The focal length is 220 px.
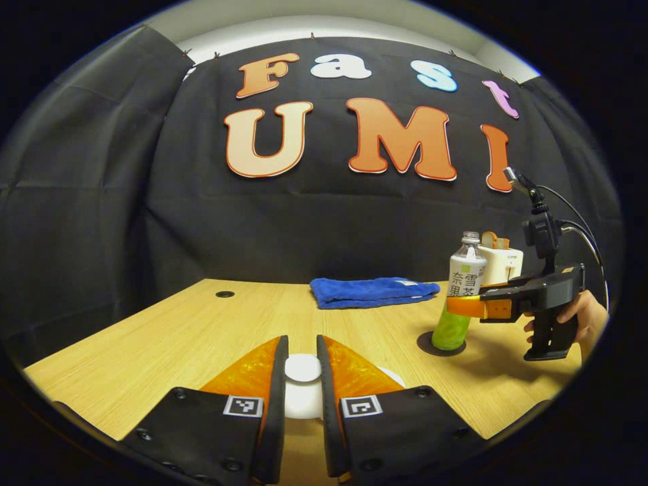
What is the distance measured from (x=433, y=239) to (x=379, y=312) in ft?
1.098

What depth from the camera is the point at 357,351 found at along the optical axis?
33.8cm

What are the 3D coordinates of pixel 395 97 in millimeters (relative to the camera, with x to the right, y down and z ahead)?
(286, -609, 599)

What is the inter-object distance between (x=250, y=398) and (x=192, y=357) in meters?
0.301

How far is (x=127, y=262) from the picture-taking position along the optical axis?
51.0 cm

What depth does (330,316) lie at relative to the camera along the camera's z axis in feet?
1.619

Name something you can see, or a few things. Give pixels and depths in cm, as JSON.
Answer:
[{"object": "white teacup lid", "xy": [302, 398], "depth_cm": 7.8}]

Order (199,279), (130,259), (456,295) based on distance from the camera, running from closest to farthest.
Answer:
(456,295), (130,259), (199,279)

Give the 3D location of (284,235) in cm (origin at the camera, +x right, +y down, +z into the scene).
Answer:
(-12.8, -2.9, 69.1)

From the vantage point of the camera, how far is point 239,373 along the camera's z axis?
84 mm

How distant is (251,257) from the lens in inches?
27.73

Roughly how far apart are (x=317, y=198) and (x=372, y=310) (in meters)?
0.413

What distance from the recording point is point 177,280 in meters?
0.719

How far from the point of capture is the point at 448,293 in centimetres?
31.0

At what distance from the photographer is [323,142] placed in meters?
0.645

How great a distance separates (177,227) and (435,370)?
2.954 feet

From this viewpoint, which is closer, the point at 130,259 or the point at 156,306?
the point at 156,306

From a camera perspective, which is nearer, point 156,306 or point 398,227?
point 156,306
